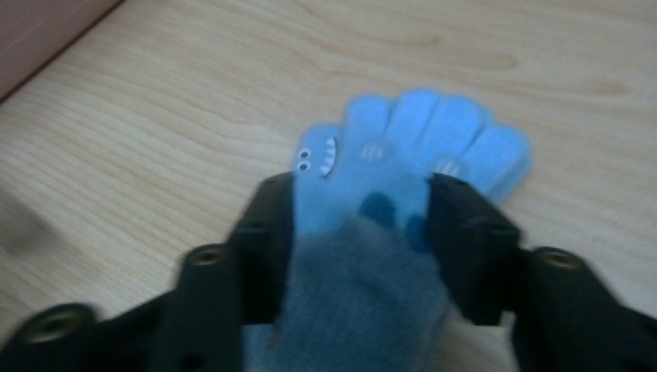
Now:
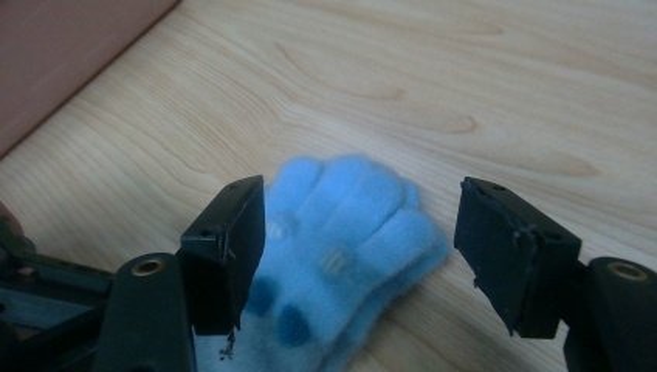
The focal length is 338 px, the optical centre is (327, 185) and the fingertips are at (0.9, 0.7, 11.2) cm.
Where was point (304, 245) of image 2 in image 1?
[408, 162]
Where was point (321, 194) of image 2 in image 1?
[404, 120]
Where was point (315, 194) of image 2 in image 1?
[397, 121]
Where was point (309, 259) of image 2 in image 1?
[418, 173]
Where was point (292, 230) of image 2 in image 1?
[390, 151]
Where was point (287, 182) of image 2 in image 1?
[362, 114]
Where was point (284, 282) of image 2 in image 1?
[400, 197]
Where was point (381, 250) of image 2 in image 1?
[486, 156]
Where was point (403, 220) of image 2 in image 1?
[495, 133]
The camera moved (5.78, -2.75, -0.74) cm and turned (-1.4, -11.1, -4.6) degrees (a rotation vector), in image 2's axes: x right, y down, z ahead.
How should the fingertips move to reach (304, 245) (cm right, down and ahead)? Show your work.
In image 1: (408, 162)
Lens distortion: small
Corrected for the turn = (408, 162) rotated by (1.4, 11.1, 4.6) degrees = (484, 162)
Disparity in x = 484 - 304 = 180 px
Pixels from centre = 484 - 327 = 157 px
Depth = (focal length * move right - pixels from centre * move ahead) / disparity = (338 * 5.78 - 157 * (-0.74)) / 180 = (1953.64 - (-116.18)) / 180 = 2069.82 / 180 = 11.5 cm
Right of the camera = (x - centre x) * depth / focal length = (304 - 327) * 11.5 / 338 = -0.8 cm
Down from the camera = (y - centre y) * depth / focal length = (245 - 185) * 11.5 / 338 = 2.0 cm
Offset = (right, down, depth) - fingertips = (-0.8, 2.0, 11.5) - (0.9, 0.7, 11.2) = (-1.7, 1.3, 0.3) cm
Between the fingers? maybe
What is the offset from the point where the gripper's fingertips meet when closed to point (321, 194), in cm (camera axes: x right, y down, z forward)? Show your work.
In image 1: (404, 120)
Lens distortion: small
Corrected for the turn = (404, 120) rotated by (1.4, 11.1, 4.6) degrees = (483, 116)
Disparity in x = 483 - 321 = 162 px
Pixels from centre = 483 - 327 = 156 px
Depth = (focal length * move right - pixels from centre * move ahead) / disparity = (338 * 5.78 - 156 * (-0.74)) / 162 = (1953.64 - (-115.44)) / 162 = 2069.08 / 162 = 12.8 cm
Right of the camera = (x - centre x) * depth / focal length = (321 - 327) * 12.8 / 338 = -0.2 cm
Down from the camera = (y - centre y) * depth / focal length = (194 - 185) * 12.8 / 338 = 0.3 cm
Offset = (right, down, depth) - fingertips = (-0.2, 0.3, 12.8) - (0.9, 0.7, 11.2) = (-1.1, -0.4, 1.6) cm
Between the fingers? maybe
